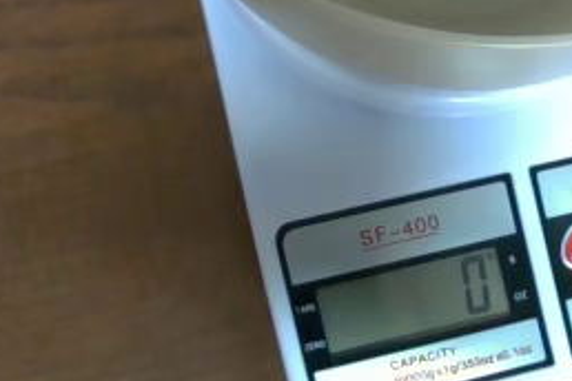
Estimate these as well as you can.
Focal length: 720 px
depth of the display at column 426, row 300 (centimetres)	20.0
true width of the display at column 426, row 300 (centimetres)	1.9
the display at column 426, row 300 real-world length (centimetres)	5.0
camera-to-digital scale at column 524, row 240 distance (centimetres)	20.2
